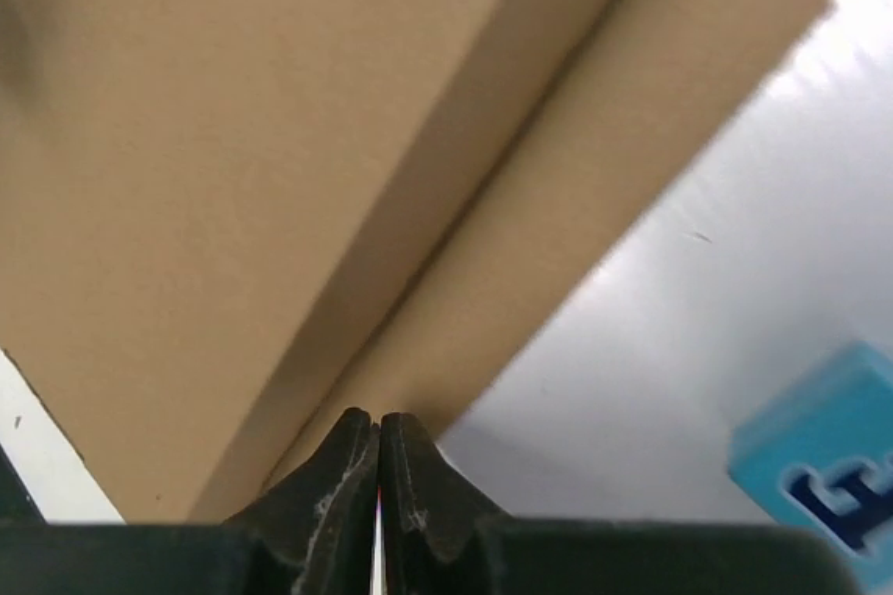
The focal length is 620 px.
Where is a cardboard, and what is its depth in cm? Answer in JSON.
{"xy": [683, 49], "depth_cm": 10.8}
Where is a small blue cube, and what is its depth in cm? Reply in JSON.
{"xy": [811, 458], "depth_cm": 10.1}
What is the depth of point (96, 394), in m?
0.178
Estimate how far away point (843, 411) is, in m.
0.097
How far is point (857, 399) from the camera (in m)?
0.096
